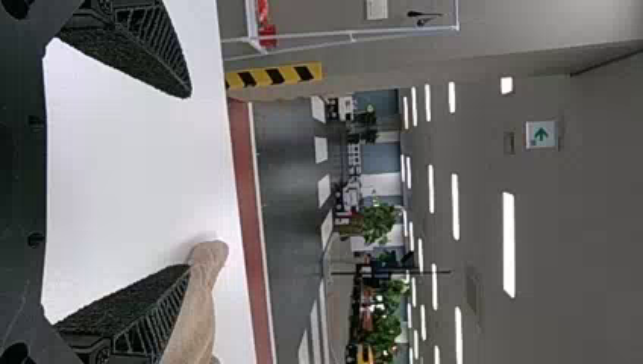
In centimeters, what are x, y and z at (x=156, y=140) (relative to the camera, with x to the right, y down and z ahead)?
(-20.8, -5.1, 41.2)

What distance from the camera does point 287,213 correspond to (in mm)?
4374

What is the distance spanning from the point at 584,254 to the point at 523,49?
177.2cm

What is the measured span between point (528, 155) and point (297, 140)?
316.3 cm

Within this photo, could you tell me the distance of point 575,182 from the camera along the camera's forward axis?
2.64 metres

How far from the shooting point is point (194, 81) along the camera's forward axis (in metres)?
0.50

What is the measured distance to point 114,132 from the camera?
0.35 m

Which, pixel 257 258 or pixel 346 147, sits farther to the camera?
pixel 346 147

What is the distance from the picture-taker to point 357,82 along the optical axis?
7.856 ft

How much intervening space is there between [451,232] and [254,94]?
5753 mm

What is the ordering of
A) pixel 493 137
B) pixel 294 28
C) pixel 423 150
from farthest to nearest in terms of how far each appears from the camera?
pixel 423 150 → pixel 493 137 → pixel 294 28

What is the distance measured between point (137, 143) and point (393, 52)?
1.88 metres

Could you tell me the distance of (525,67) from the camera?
89.53 inches

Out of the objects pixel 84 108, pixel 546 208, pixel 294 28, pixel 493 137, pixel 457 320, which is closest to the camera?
pixel 84 108

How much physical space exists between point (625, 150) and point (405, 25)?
5.402ft

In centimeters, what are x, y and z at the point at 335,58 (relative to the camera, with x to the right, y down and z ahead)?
(8.9, -76.3, 204.5)

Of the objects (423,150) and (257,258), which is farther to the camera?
(423,150)

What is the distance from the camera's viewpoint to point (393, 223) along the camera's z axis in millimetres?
9238

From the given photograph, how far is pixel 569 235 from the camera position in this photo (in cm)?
275.8

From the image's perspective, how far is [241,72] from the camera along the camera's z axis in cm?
213.0

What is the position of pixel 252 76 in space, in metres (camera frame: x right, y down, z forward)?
(-0.451, -0.679, 2.139)

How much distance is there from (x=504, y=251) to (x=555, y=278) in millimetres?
1171
